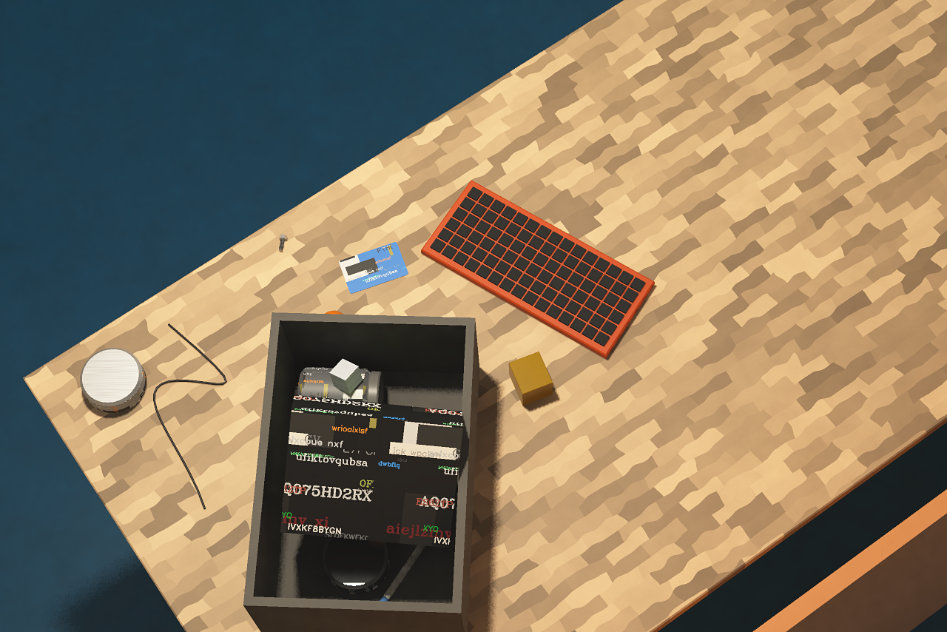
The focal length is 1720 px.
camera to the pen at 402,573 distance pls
That's 2.22 metres.

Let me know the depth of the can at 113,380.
I'd estimate 2.31 metres.

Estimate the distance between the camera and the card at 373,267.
2.40 metres or so.

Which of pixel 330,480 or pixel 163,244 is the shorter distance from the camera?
Pixel 330,480.

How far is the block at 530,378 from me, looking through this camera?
Estimated at 2.28 metres.

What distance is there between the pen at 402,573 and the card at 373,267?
It comes to 0.44 metres.

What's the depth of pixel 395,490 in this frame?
Pixel 395,490 sits about 2.09 metres away.

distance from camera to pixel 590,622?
Close to 2.20 metres.

